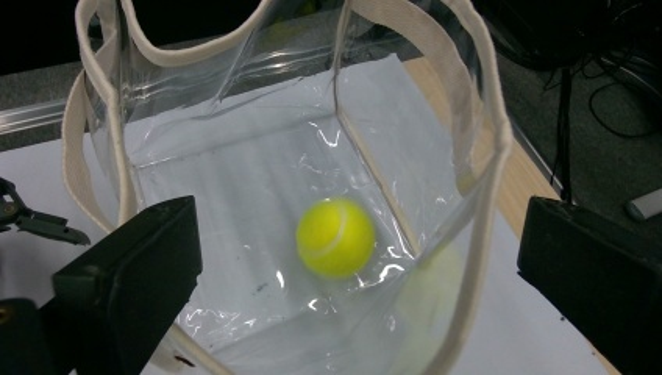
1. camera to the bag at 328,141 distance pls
about 39.9 centimetres
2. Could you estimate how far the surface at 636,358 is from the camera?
about 6.3 centimetres
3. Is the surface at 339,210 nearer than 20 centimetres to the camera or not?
no
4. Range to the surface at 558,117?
about 129.9 centimetres
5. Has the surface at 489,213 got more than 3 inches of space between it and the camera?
yes
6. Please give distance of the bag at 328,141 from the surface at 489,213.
about 27.6 centimetres
